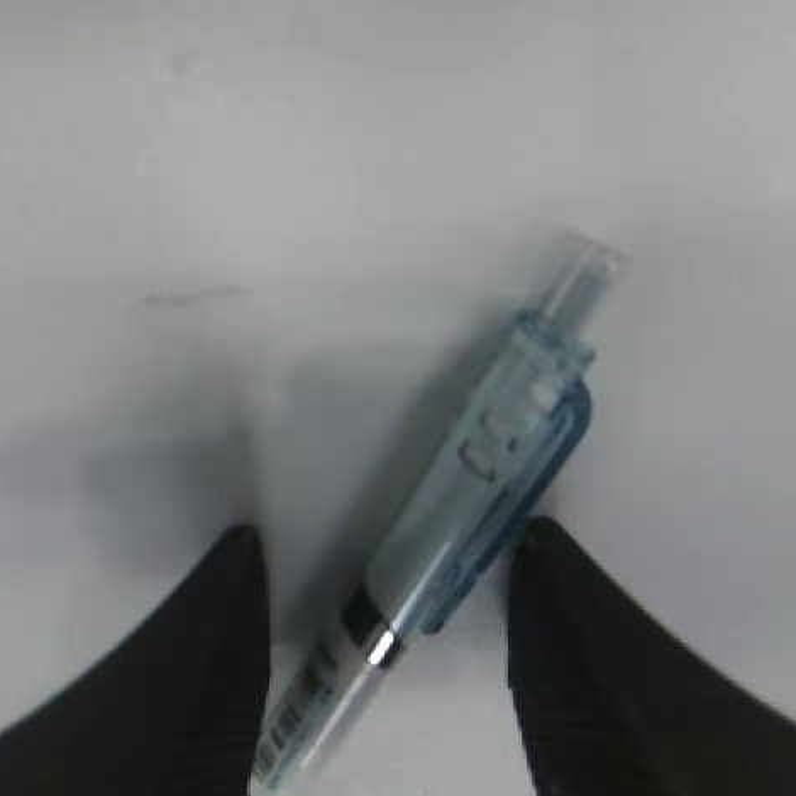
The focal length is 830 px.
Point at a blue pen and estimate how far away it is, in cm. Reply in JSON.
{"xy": [478, 491], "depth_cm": 10.6}
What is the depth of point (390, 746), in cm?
13.5
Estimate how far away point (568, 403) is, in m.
0.102
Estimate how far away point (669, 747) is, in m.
0.068
